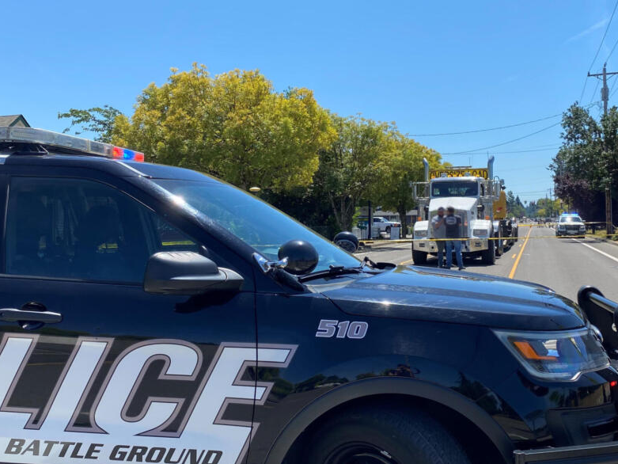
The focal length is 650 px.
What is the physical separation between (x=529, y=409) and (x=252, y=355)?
113cm

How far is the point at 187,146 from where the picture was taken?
3015 cm

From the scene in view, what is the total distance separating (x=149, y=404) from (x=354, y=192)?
45643 mm

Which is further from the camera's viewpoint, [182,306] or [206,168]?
[206,168]

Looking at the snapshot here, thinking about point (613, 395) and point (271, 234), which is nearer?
point (613, 395)

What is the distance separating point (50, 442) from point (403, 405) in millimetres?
1527

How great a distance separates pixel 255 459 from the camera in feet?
8.82

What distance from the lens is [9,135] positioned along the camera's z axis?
3.33 m

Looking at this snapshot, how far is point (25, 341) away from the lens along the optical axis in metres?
2.89

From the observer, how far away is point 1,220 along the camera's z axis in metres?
3.17

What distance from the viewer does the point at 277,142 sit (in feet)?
101

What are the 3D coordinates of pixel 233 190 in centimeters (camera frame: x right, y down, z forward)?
(-44, -25, 390)

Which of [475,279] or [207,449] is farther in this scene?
[475,279]

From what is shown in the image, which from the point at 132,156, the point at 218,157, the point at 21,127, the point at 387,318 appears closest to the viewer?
the point at 387,318

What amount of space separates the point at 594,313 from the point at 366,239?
51921 mm

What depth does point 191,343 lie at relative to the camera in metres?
2.74

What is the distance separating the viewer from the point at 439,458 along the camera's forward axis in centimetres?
249

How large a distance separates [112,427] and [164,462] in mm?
265

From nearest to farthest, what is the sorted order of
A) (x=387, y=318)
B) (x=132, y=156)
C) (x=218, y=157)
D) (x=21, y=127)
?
1. (x=387, y=318)
2. (x=21, y=127)
3. (x=132, y=156)
4. (x=218, y=157)

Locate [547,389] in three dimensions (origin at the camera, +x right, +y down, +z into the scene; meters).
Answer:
(0.94, 0.62, 2.47)

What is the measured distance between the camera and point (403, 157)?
54.0m

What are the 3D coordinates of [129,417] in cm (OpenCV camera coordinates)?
(-75, 78, 278)

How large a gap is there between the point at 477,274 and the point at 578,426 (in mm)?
1302
